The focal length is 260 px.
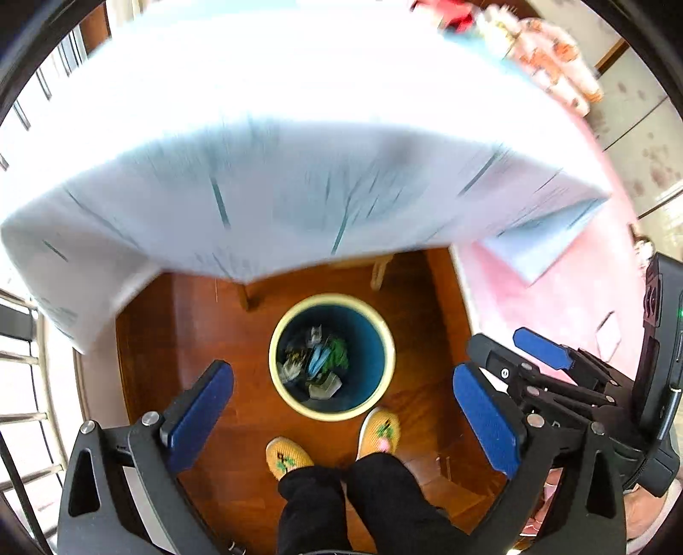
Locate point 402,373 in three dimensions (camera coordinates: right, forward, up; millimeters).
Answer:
(181, 729, -249)

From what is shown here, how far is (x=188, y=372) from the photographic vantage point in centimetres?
60.4

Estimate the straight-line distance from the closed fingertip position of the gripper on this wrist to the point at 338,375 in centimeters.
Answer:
54.8

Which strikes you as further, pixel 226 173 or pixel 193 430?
pixel 226 173

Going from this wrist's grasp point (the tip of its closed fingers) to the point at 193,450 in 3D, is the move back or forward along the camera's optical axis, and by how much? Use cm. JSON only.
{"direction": "back", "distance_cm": 6.5}

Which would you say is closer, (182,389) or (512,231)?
(512,231)

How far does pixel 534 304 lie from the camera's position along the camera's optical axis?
13.77 inches

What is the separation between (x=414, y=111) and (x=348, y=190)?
0.060 metres

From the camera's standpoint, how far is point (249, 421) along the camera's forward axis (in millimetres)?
609

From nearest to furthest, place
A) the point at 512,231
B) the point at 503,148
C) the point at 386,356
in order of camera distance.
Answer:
the point at 503,148, the point at 512,231, the point at 386,356

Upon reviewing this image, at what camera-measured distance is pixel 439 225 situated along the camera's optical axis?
0.733ft

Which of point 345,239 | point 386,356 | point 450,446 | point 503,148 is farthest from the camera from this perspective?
point 450,446

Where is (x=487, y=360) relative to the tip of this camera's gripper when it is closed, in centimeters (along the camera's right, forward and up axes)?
(8.7, 0.4, -0.8)

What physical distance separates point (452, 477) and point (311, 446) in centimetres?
52.1

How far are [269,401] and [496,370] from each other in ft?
2.077

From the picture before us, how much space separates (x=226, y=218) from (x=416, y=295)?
731 millimetres

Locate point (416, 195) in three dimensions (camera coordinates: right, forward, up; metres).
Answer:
(0.051, 0.165, 0.062)

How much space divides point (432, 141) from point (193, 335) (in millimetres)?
715

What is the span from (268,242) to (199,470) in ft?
2.419

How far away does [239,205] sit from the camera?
135 mm

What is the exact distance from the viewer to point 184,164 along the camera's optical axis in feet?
0.304

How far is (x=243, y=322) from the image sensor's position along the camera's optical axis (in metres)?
0.673

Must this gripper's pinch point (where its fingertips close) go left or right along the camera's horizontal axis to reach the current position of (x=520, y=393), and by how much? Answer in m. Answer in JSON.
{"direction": "right", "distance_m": 0.087}

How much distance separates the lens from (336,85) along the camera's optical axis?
10.0 cm

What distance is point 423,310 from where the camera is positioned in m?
0.795

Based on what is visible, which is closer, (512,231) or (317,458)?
(512,231)

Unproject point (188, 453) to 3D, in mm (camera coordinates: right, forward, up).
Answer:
(-49, 62, -53)
